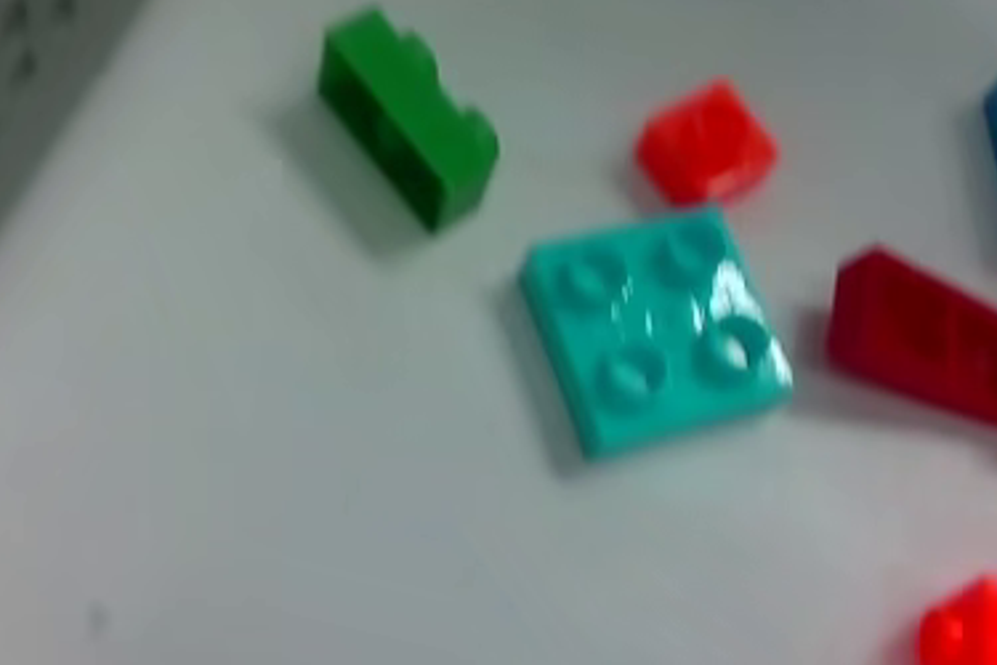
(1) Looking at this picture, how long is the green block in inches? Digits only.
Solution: 1.3
